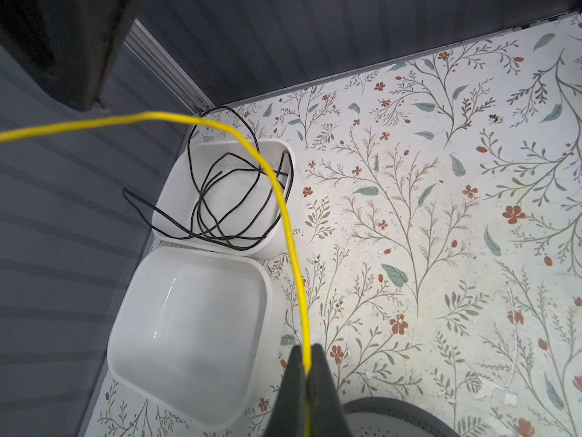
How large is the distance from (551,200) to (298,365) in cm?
31.2

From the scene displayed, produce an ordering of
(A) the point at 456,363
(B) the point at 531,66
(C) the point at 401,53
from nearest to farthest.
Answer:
(A) the point at 456,363, (B) the point at 531,66, (C) the point at 401,53

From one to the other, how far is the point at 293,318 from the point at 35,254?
39.7 centimetres

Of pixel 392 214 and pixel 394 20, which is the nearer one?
pixel 392 214

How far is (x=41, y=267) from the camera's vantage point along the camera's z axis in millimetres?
398

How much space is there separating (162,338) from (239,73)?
0.507 m

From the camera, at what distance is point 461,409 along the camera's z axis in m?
0.213

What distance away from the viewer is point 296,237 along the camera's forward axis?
356 millimetres

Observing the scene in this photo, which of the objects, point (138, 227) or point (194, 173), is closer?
point (194, 173)

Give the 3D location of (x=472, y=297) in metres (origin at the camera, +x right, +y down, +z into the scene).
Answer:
(0.184, 0.074, 0.238)

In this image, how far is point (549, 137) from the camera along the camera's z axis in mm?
255

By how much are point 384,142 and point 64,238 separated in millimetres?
524

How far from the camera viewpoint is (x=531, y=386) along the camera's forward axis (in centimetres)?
19.7

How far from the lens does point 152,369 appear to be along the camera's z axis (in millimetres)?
350

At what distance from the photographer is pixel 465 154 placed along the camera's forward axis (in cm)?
29.0

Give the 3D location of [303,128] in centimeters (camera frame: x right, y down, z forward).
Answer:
(2.3, -14.6, 42.9)

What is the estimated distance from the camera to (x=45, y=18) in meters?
0.072

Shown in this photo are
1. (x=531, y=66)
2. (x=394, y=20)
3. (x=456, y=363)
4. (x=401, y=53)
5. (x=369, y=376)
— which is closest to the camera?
(x=456, y=363)

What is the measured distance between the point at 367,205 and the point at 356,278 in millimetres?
92

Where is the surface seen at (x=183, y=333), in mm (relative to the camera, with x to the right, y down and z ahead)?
(-161, 162, 380)

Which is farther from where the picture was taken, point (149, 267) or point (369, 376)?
point (149, 267)

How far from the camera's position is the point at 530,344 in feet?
0.678

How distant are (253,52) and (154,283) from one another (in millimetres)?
441
